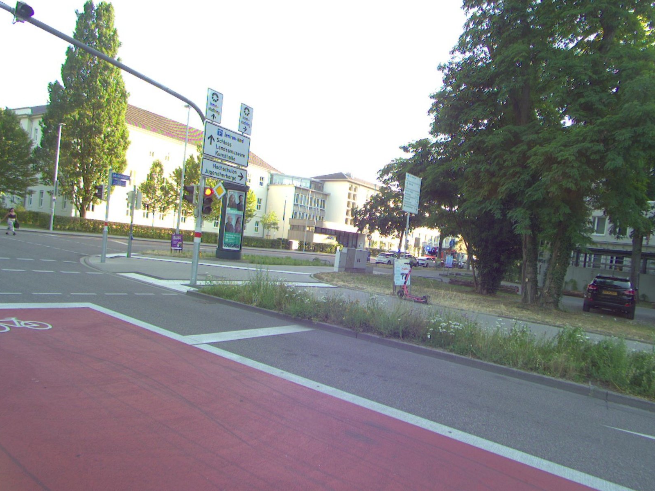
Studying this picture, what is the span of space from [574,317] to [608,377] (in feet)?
28.9

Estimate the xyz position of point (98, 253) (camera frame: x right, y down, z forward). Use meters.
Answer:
(-11.73, 0.43, 21.25)

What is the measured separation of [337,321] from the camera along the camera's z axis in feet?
28.3

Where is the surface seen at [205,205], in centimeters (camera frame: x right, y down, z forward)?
(-1451, -463, 4910)

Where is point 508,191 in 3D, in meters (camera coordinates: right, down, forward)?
(6.16, -1.77, 13.53)

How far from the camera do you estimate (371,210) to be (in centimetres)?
3687

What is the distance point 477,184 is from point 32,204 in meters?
59.6

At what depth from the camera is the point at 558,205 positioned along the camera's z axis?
12713 mm

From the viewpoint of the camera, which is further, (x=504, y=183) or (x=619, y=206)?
(x=504, y=183)

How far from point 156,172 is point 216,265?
31.1m

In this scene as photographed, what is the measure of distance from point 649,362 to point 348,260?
1781 cm

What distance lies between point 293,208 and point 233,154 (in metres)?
61.6

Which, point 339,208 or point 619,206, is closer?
point 619,206

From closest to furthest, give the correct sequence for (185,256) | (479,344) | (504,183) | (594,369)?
(594,369)
(479,344)
(504,183)
(185,256)

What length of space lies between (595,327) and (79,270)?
1581 centimetres

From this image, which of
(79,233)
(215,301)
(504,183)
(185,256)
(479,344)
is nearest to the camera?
(479,344)

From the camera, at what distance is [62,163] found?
124ft

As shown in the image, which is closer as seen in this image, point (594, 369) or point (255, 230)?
point (594, 369)

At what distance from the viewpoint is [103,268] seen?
1482 cm

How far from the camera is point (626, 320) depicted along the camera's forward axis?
620 inches

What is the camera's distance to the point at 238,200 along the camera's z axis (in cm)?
2442

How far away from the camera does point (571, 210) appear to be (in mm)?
14119

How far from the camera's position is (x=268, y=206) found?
77077 mm
